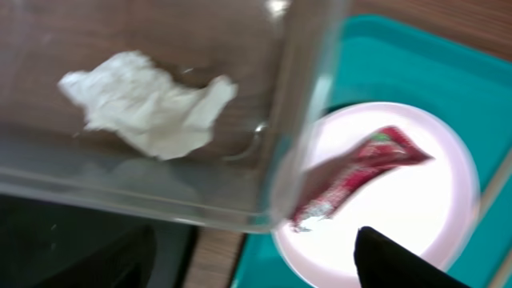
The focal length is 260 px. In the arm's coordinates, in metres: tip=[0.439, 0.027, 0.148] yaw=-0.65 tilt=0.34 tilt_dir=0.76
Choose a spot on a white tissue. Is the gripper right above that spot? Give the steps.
White tissue: at (161, 114)
Going straight down, the gripper lands at: (247, 161)
Gap right in the image ≈ -0.066 m
Gap up in the image ≈ 0.044 m
Image right, in the arm's axes = (cos(yaw), sin(yaw)) = (cos(-0.65), sin(-0.65)) = (0.796, -0.605)
Image up, in the arm's axes = (-sin(yaw), cos(yaw)) = (0.605, 0.796)
Move = gap right × image right + gap up × image up = -0.066 × (0.796, -0.605) + 0.044 × (0.605, 0.796) = (-0.026, 0.075) m
Target = tip + move = (0.439, 0.027) + (-0.026, 0.075) = (0.413, 0.102) m
Length of the move = √((-0.026)² + 0.075²) = 0.079 m
Lined up (within 0.02 m)? 0.079 ≥ 0.02, so no
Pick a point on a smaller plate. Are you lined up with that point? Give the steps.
Smaller plate: at (414, 203)
Going straight down, the gripper lands at: (247, 161)
Gap right in the image ≈ 0.166 m
Gap up in the image ≈ -0.042 m
Image right, in the arm's axes = (cos(yaw), sin(yaw)) = (cos(-0.65), sin(-0.65)) = (0.796, -0.605)
Image up, in the arm's axes = (-sin(yaw), cos(yaw)) = (0.605, 0.796)
Move = gap right × image right + gap up × image up = 0.166 × (0.796, -0.605) + (-0.042) × (0.605, 0.796) = (0.107, -0.134) m
Target = tip + move = (0.439, 0.027) + (0.107, -0.134) = (0.546, -0.107) m
Length of the move = √(0.107² + (-0.134)²) = 0.171 m
Lined up (within 0.02 m)? 0.171 ≥ 0.02, so no
